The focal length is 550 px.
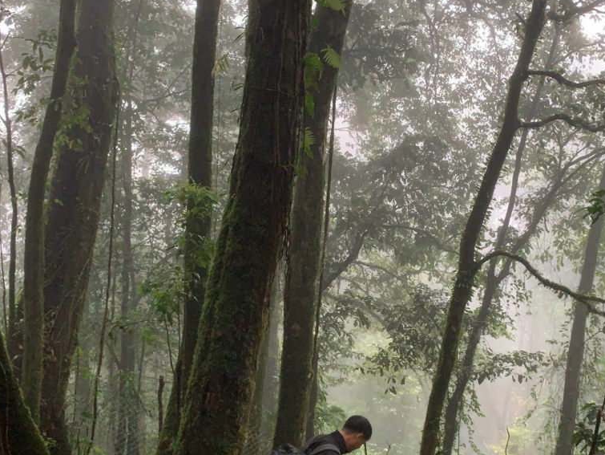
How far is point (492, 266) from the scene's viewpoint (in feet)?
39.1

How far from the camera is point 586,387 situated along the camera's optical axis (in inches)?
568

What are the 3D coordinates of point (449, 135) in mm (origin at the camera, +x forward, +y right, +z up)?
(17032, 4544, 2822)

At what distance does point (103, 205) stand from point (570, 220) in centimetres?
1269

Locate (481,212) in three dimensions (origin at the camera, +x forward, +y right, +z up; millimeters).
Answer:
(6527, 2153, 182)

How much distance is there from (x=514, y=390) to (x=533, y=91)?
4187 centimetres

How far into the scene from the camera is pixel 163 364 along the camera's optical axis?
18849 mm

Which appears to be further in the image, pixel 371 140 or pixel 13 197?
pixel 371 140

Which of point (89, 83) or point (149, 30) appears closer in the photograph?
point (89, 83)

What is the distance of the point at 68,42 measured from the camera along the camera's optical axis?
5881mm

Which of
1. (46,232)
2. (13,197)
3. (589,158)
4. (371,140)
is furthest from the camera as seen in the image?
(371,140)

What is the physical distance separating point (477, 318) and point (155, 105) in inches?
450

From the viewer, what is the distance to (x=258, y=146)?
3.73m

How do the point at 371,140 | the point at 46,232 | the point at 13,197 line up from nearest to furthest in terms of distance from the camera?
the point at 13,197 < the point at 46,232 < the point at 371,140

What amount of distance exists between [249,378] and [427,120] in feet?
50.7

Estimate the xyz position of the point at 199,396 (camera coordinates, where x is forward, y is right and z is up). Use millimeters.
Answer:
(3456, -633, -1052)

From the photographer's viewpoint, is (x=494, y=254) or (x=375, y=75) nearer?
(x=494, y=254)

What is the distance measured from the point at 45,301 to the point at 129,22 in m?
9.48

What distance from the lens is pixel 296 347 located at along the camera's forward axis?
17.9 feet

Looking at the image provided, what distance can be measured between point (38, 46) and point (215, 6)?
91.3 inches

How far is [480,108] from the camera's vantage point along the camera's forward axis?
16215 mm

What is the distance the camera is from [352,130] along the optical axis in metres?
20.8

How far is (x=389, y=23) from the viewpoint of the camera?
16680 millimetres
